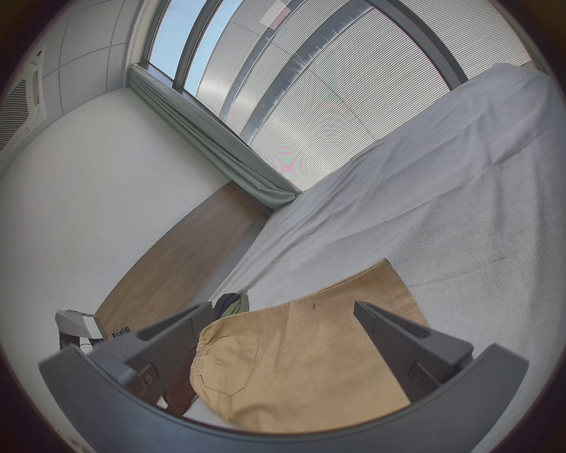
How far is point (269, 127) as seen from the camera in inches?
38.63

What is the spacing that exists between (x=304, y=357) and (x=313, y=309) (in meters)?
0.077

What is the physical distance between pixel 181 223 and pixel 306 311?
39.72 inches

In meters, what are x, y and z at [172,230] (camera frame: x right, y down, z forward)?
(-0.718, 0.025, 0.867)

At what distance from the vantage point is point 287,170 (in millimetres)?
1122

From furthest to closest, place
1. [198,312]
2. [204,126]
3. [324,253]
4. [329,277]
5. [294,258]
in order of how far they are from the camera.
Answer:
1. [204,126]
2. [294,258]
3. [324,253]
4. [329,277]
5. [198,312]

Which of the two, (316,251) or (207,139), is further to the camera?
(207,139)

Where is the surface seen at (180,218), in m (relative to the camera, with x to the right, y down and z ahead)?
(-0.697, -0.055, 0.934)

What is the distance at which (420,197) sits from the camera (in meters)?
0.219

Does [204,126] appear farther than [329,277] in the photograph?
Yes

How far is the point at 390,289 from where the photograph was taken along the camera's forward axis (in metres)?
0.157

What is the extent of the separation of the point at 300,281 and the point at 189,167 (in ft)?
4.149

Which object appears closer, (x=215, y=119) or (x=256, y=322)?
(x=256, y=322)

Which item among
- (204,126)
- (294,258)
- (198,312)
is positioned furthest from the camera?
(204,126)

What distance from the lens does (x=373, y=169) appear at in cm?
46.7

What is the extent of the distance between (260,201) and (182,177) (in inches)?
26.66

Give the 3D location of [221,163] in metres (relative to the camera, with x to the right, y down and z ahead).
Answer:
(-0.482, -0.505, 1.127)

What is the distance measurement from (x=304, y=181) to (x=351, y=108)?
0.598m

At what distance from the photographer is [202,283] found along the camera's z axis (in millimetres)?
843

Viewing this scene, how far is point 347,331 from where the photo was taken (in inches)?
6.26

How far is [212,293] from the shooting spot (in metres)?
0.852

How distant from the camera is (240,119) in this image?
1.036 m

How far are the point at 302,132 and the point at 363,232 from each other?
35.22 inches
